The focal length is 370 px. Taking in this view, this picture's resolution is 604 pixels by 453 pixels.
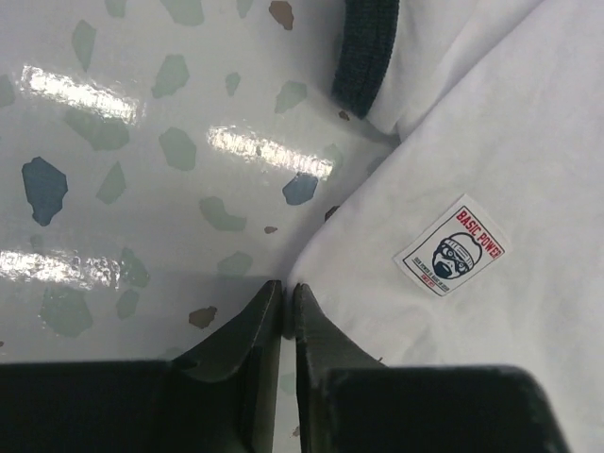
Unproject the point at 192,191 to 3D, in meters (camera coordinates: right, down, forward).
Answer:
(-0.043, -0.014, 0.136)

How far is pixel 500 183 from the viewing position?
159 mm

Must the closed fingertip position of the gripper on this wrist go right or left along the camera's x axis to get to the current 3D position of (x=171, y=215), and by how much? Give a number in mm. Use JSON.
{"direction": "left", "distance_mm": 42}

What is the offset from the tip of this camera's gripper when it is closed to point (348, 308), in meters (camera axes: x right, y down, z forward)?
(0.026, 0.010, 0.013)

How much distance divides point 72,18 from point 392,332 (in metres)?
0.170

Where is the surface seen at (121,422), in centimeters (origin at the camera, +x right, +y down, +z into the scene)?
(-1.5, 1.6, 3.0)

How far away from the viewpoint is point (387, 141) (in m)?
0.160

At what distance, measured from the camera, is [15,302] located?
123mm

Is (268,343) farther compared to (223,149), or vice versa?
(223,149)

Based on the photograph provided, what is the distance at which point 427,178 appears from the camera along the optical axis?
6.03 inches

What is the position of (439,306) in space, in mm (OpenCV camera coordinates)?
(62, 36, 174)

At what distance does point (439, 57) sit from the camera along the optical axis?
0.399 feet

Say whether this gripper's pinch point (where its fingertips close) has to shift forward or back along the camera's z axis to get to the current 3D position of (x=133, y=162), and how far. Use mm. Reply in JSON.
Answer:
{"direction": "back", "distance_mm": 20}

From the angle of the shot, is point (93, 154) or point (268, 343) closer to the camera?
point (268, 343)

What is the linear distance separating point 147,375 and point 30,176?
0.119 m

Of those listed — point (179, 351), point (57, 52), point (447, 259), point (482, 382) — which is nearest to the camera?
point (482, 382)

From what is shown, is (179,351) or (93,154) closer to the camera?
(93,154)

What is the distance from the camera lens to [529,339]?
0.187m

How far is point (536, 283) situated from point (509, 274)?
17mm

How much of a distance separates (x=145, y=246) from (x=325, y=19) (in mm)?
110

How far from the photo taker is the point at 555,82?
0.148 meters

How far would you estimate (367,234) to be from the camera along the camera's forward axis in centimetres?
15.7

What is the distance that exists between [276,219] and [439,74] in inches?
3.28

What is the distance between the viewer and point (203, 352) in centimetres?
8.0

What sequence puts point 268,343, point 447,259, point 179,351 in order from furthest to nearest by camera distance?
point 447,259 → point 179,351 → point 268,343

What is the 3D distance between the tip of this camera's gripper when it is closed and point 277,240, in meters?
0.021

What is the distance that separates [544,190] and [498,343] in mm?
79
